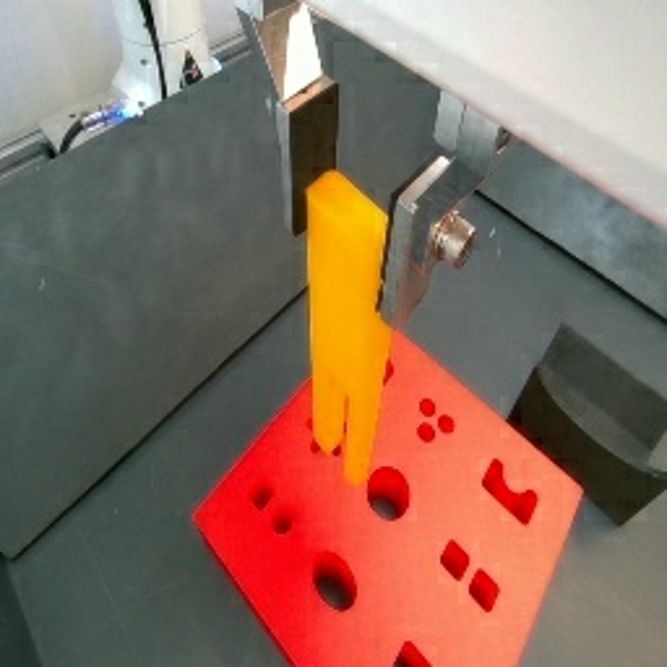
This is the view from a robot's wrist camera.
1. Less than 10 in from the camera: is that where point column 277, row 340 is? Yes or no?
No.
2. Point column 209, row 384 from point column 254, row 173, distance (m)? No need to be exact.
The segment joining point column 209, row 384 and point column 254, row 173 has a length of 0.18 m.
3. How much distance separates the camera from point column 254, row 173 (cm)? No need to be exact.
The distance between the lens and point column 254, row 173 is 46 cm.
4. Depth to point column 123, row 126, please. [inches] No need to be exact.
Point column 123, row 126 is at a depth of 15 in.
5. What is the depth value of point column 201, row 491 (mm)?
Point column 201, row 491 appears at a camera distance of 386 mm.
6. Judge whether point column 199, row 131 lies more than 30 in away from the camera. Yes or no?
No.
